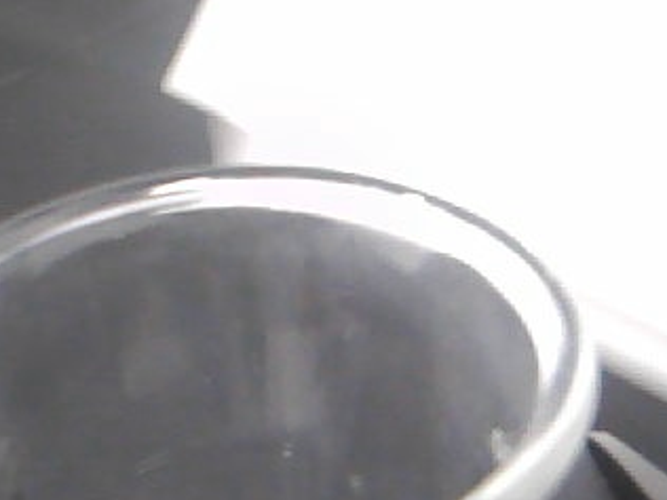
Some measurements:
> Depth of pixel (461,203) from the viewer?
Around 13.4 inches.
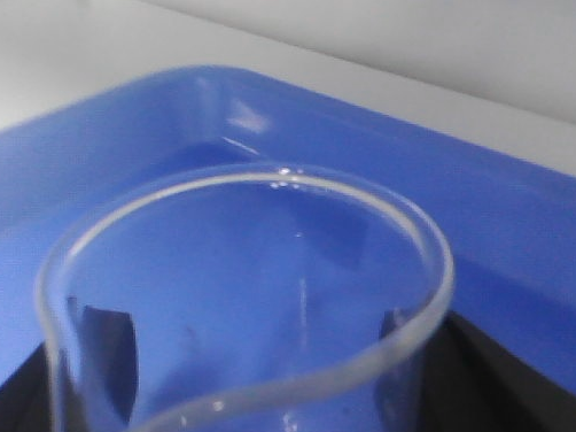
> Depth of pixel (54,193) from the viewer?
Around 9.4 inches.
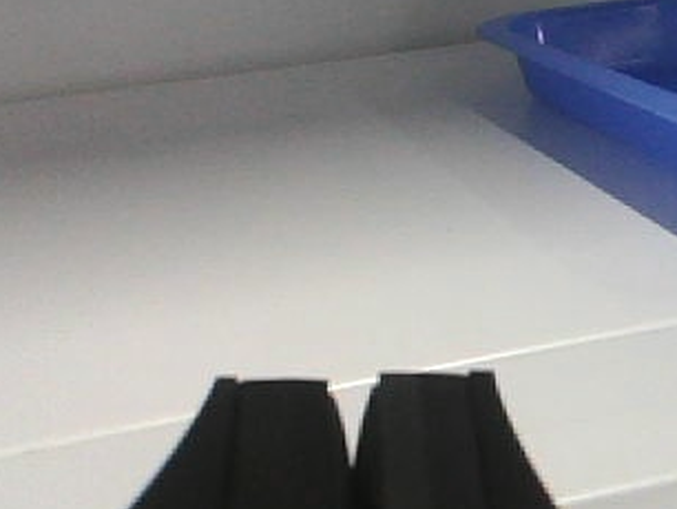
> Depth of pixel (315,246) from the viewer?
Around 12.9 inches.
